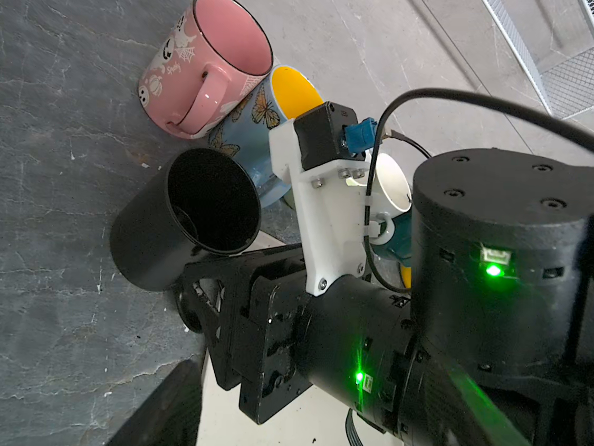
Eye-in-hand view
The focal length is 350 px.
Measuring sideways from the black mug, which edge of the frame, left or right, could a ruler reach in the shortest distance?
Left.
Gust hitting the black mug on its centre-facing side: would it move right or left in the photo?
Left.
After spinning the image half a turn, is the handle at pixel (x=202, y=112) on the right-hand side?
Yes.
